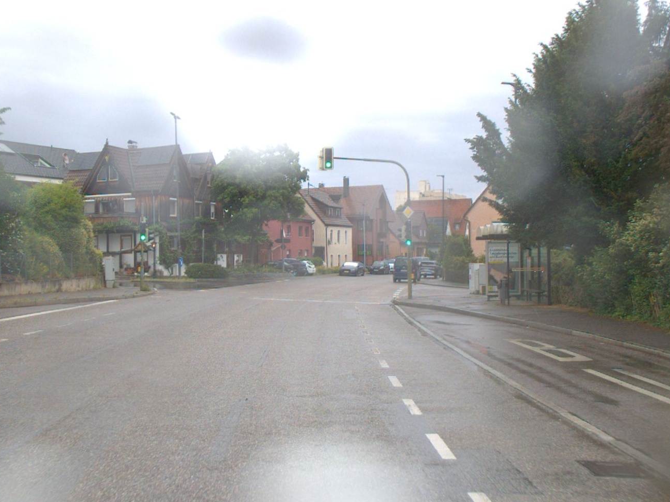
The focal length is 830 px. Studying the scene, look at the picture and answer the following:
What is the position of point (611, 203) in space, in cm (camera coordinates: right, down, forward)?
(753, -124, 2305)

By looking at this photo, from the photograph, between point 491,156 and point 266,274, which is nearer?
point 491,156

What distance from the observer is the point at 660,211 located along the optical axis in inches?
719

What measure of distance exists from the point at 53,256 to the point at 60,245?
2295mm

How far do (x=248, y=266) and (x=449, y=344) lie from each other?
51542 millimetres

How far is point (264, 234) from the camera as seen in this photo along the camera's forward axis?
2662 inches

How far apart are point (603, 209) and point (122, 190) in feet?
158

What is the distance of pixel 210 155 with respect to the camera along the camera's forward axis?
229 ft

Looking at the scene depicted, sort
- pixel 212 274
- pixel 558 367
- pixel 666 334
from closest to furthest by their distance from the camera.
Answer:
1. pixel 558 367
2. pixel 666 334
3. pixel 212 274

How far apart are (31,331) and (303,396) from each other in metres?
9.11

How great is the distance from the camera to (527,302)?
28.1 metres

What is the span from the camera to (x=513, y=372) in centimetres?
1225

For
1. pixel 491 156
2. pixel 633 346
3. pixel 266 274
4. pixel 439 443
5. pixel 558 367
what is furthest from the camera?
pixel 266 274

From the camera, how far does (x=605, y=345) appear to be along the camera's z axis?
52.7 ft

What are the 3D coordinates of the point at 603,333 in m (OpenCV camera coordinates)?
(5.58, 1.64, 17.60)

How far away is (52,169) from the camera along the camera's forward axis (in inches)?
3072

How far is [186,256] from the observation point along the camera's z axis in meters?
65.1

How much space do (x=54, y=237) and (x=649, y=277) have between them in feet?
81.9

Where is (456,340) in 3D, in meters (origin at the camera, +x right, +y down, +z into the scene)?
(2.65, 1.85, 18.24)

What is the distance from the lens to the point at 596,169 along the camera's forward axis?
22693mm

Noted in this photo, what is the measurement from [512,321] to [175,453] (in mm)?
16666

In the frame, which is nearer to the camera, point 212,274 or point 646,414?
point 646,414

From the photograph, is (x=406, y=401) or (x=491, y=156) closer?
(x=406, y=401)
